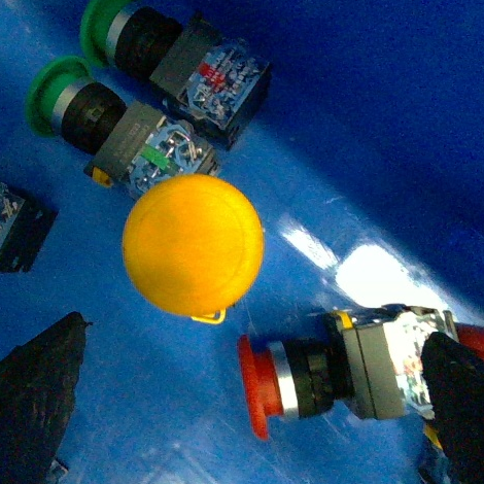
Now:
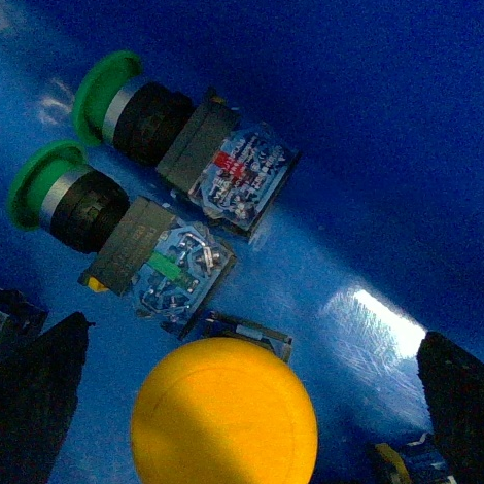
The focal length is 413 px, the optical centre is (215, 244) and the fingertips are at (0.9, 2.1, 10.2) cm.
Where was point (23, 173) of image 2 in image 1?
[37, 80]
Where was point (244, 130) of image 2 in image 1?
[224, 45]
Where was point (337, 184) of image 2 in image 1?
[307, 101]
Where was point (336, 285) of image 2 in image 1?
[304, 187]
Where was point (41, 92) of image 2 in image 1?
[51, 24]
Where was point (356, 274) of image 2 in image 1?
[322, 178]
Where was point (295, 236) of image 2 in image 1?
[269, 145]
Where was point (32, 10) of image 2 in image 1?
out of view
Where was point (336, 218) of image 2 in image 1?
[306, 130]
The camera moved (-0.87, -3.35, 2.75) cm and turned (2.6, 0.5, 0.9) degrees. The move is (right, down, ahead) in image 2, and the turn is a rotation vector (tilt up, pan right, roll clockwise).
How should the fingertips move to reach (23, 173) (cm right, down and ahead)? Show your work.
In image 1: (37, 80)
Lens distortion: small
Corrected for the turn = (37, 80) rotated by (-2.6, -0.5, -0.9) degrees = (33, 104)
Parallax in y = 104 − 173 = -69 px
Pixels from centre = 104 − 244 = -140 px
Depth = (focal length × move down − pixels from centre × move ahead) / parallax = (413 × (-3.35) − (-140) × 2.75) / (-69) = (-1383.55 − (-385)) / (-69) = -998.55 / (-69) = 14.5 cm
Right of the camera = (x − centre x) × depth / focal length = (23 − 215) × 14.5 / 413 = -6.7 cm
Down from the camera = (y − centre y) × depth / focal length = (173 − 244) × 14.5 / 413 = -2.5 cm
From the fingertips = (right, down, depth) − fingertips = (-6.7, -2.5, 14.5) − (0.9, 2.1, 10.2) = (-7.6, -4.6, 4.3) cm
Would closing now pinch that exact spot? no
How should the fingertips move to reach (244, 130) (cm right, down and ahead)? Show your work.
In image 1: (224, 45)
Lens distortion: small
Corrected for the turn = (224, 45) rotated by (-2.6, -0.5, -0.9) degrees = (217, 68)
Parallax in y = 68 − 130 = -62 px
Pixels from centre = 68 − 244 = -176 px
Depth = (focal length × move down − pixels from centre × move ahead) / parallax = (413 × (-3.35) − (-176) × 2.75) / (-62) = (-1383.55 − (-484)) / (-62) = -899.55 / (-62) = 14.5 cm
Right of the camera = (x − centre x) × depth / focal length = (244 − 215) × 14.5 / 413 = 1.0 cm
Down from the camera = (y − centre y) × depth / focal length = (130 − 244) × 14.5 / 413 = -4.0 cm
From the fingertips = (right, down, depth) − fingertips = (1.0, -4.0, 14.5) − (0.9, 2.1, 10.2) = (0.1, -6.1, 4.3) cm
Would closing now pinch that exact spot? no
